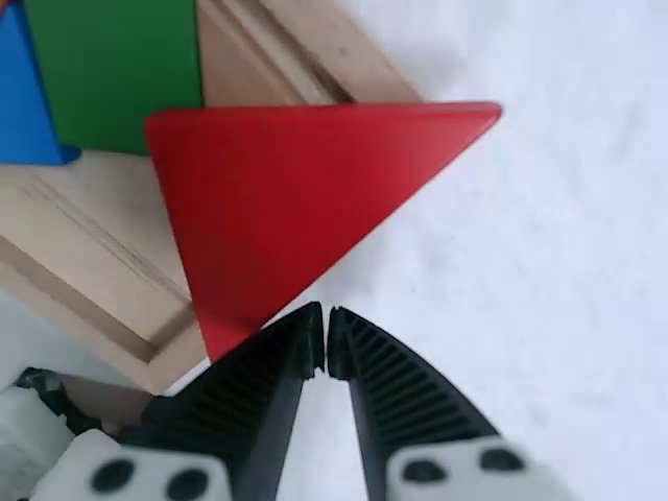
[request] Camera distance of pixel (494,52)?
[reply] That's 10 centimeters.
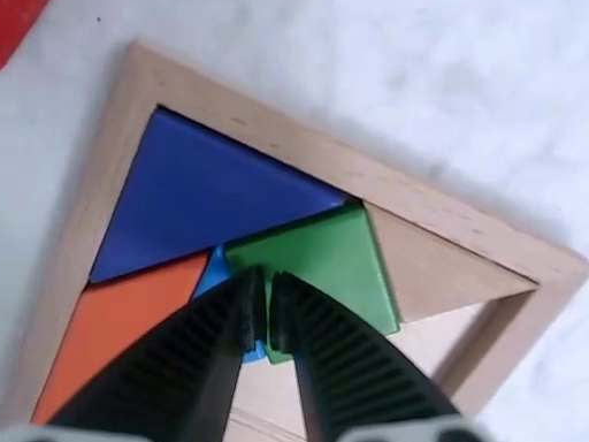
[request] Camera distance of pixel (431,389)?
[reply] That's 9 centimeters.
